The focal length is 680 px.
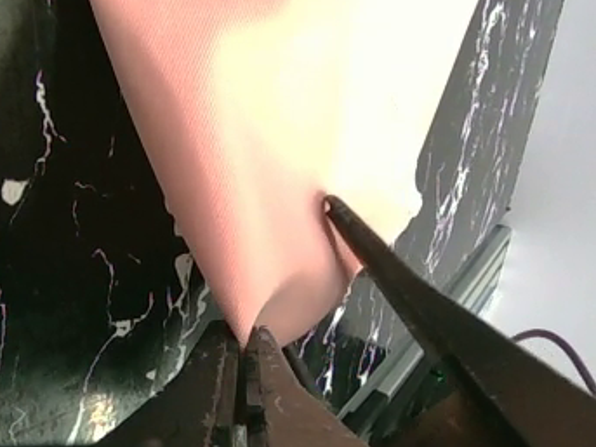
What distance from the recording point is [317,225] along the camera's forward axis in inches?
8.15

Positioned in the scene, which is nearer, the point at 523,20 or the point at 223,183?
the point at 223,183

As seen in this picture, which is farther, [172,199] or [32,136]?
[172,199]

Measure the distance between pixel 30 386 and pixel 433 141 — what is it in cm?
29.0

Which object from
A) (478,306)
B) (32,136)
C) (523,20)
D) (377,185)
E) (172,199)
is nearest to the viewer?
(32,136)

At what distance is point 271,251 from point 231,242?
0.019 metres

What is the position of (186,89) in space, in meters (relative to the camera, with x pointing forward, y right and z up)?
(0.147, -0.024, 0.029)

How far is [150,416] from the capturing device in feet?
0.293

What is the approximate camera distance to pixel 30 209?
0.136 metres

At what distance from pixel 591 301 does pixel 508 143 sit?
255mm

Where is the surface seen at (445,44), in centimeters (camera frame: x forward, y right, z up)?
(31.7, 6.7, 8.1)

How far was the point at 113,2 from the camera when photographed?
132mm

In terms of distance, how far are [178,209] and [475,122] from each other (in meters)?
0.351

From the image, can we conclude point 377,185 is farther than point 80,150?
Yes

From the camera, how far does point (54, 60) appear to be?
13.1cm

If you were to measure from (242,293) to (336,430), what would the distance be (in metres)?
0.082

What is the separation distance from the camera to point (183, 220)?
0.527ft

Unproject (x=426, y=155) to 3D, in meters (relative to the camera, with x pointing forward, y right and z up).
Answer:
(0.390, 0.072, 0.038)

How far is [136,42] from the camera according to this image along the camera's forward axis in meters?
0.138

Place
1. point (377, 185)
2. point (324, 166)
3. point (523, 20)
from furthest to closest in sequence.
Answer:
point (523, 20), point (377, 185), point (324, 166)

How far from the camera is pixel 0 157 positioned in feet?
0.413

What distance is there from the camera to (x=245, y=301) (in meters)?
0.166

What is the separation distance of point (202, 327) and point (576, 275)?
636 mm
